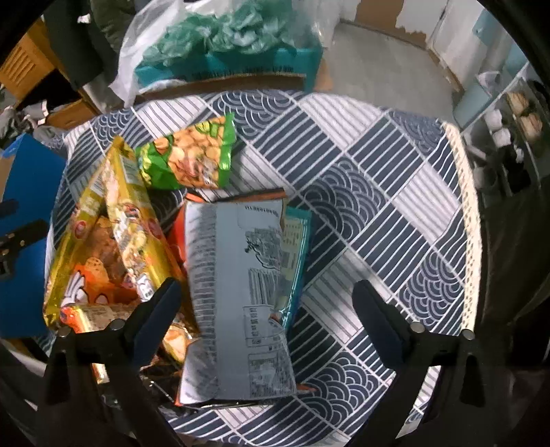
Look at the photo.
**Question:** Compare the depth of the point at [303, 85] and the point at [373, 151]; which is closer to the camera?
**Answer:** point at [373, 151]

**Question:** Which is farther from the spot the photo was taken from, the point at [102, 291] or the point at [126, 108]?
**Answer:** point at [126, 108]

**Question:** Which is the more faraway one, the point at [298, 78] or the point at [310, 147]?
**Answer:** point at [298, 78]

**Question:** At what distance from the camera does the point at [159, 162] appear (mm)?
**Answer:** 160

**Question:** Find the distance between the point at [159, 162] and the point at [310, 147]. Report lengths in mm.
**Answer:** 151

